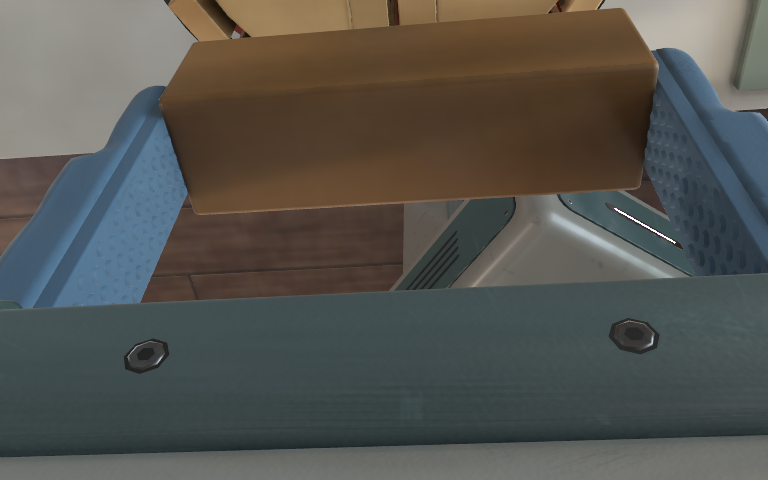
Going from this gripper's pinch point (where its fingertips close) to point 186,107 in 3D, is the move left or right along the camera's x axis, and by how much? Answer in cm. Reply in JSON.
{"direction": "left", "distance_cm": 4.5}

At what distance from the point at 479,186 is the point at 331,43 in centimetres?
4.6

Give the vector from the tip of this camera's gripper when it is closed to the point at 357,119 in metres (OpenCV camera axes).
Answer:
(-0.011, 0.005, -0.016)

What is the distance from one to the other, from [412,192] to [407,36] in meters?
0.035

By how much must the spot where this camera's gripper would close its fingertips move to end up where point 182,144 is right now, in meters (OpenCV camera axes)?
(-0.048, 0.010, -0.011)

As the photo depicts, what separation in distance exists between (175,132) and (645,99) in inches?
3.77

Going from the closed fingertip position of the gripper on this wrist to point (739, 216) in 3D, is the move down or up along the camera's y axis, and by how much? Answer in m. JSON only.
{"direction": "down", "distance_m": 0.027}

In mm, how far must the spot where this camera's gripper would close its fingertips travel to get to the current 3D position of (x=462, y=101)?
22

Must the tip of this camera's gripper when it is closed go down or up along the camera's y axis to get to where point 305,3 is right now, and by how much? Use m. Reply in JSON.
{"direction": "up", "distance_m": 0.048}

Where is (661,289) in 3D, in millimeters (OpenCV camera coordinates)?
(30, 5, 76)

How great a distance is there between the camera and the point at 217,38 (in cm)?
24.0

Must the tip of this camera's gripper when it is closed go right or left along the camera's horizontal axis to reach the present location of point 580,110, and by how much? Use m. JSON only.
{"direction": "right", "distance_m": 0.034}

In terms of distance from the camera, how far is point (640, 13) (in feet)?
1.373

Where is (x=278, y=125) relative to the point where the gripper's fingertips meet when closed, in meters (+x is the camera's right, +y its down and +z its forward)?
(-0.027, 0.006, -0.015)

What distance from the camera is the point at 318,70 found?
147mm

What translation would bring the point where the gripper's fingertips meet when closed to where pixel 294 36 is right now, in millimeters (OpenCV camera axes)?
(-26, -17, 2)

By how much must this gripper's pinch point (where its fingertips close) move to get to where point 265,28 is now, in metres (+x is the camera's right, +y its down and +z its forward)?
(-0.045, -0.042, 0.080)

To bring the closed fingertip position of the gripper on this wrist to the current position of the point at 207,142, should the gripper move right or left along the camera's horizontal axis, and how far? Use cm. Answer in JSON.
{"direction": "left", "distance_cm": 4.2}

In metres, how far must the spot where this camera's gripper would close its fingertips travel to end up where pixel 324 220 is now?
1.313

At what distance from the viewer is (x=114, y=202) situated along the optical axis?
0.124 meters
